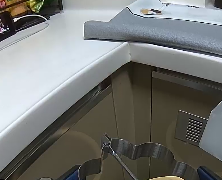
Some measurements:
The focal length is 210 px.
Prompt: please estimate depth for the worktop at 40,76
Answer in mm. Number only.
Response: 313

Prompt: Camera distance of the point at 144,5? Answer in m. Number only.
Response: 0.567

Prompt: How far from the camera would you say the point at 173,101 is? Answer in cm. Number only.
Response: 41.4

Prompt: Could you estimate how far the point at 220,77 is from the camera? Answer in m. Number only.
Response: 0.304

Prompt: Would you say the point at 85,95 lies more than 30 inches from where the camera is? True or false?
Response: false

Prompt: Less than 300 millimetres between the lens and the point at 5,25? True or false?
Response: false

